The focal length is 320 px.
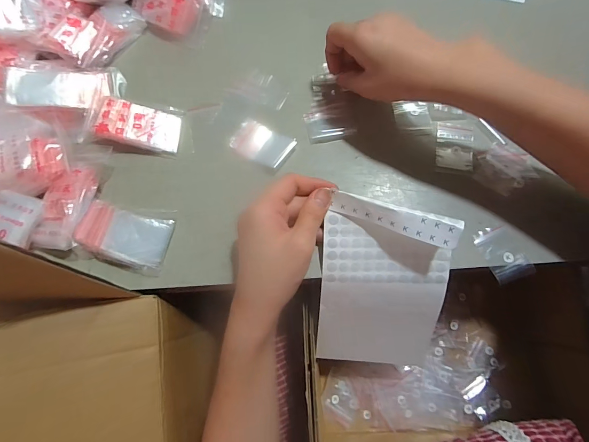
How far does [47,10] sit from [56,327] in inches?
13.87

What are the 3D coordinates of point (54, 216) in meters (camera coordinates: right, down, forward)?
(-0.234, -0.005, 0.325)

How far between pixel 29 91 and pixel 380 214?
38.1 cm

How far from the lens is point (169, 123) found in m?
0.363

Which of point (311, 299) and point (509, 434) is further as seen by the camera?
point (311, 299)

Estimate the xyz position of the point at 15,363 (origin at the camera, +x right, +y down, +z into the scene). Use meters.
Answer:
(-0.232, 0.118, 0.281)

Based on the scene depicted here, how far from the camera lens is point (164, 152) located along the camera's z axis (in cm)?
35.7

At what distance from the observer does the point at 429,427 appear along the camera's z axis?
1.301 ft

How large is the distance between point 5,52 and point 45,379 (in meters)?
0.342

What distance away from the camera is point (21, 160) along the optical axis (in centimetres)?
32.3

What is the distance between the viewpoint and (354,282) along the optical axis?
320 millimetres

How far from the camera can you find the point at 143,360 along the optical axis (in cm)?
31.8

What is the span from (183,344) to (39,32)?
38.1 centimetres

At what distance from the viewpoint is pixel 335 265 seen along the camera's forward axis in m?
0.310

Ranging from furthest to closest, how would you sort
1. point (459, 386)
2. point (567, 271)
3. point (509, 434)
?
1. point (459, 386)
2. point (567, 271)
3. point (509, 434)

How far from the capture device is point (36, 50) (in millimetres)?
377

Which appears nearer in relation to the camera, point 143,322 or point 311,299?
point 143,322

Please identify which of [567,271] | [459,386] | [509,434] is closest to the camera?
[509,434]

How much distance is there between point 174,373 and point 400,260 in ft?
0.849

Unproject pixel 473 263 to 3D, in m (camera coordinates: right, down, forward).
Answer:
(0.178, 0.041, 0.316)

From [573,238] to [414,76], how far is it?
0.279 metres

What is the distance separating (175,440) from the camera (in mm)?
322

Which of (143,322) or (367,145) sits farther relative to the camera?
(367,145)
